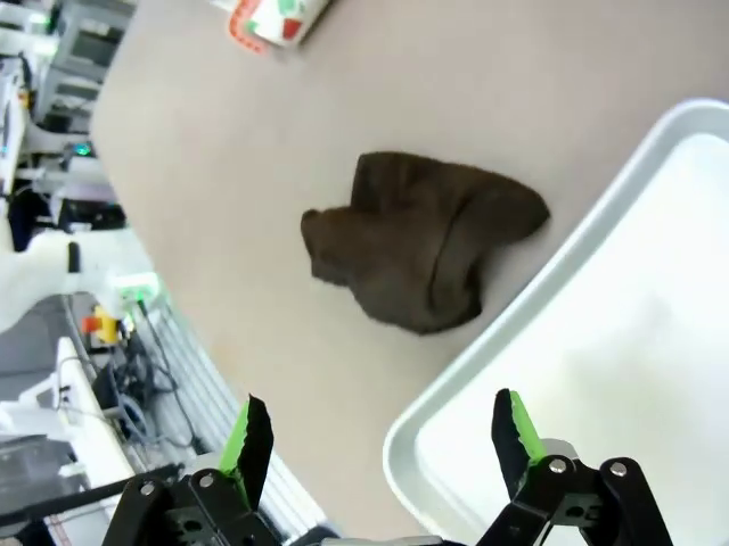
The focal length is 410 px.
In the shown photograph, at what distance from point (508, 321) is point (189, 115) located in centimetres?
43.1

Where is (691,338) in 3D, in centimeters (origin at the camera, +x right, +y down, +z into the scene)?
(20.5, 3.6, 20.3)

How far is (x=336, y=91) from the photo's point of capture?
0.34m

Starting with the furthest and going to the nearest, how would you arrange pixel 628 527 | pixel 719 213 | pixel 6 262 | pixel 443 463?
1. pixel 6 262
2. pixel 443 463
3. pixel 719 213
4. pixel 628 527

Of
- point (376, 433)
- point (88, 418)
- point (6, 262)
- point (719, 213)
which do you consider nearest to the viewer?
point (719, 213)

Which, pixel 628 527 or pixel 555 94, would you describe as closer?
pixel 628 527

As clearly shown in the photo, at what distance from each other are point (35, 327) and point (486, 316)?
381.5cm

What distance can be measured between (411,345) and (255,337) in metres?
0.17

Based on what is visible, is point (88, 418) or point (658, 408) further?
point (88, 418)

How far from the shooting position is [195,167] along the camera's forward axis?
0.44 metres

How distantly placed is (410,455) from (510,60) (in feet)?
0.99

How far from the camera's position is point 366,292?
287 millimetres

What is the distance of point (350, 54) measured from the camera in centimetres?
32.6

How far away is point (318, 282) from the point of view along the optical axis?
1.164 feet

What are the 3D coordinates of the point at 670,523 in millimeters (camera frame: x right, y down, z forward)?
(219, 175, 203)

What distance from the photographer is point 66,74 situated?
1.36 meters

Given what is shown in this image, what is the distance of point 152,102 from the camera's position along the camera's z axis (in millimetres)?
505

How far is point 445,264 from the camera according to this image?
0.25 metres

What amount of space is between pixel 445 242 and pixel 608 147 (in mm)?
126

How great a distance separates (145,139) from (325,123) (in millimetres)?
333

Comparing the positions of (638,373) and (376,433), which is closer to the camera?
(638,373)

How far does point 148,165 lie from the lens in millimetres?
507

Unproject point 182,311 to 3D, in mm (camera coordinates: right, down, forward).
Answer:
(-218, 36, 467)
